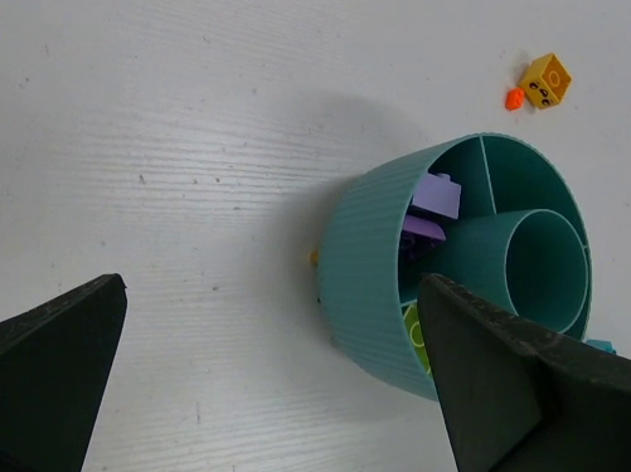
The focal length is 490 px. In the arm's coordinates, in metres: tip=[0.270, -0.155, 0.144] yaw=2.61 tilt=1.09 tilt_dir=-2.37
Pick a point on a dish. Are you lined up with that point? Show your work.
Dish: pixel (364, 261)
Spot straight below the gripper: (164, 291)
Offset right in the image ≈ 0.082 m
Offset up in the image ≈ 0.014 m
Image right, in the arm's axes = (cos(yaw), sin(yaw)) = (cos(2.61), sin(2.61)) = (-0.862, 0.507)
Image up, in the arm's axes = (-sin(yaw), cos(yaw)) = (-0.507, -0.862)
Move = offset right × image right + offset up × image up = 0.082 × (-0.862, 0.507) + 0.014 × (-0.507, -0.862) = (-0.078, 0.030) m
Target = tip + move = (0.270, -0.155) + (-0.078, 0.030) = (0.192, -0.125) m
Length of the move = √((-0.078)² + 0.030²) = 0.084 m
Lined up (within 0.02 m)? 0.084 ≥ 0.02, so no
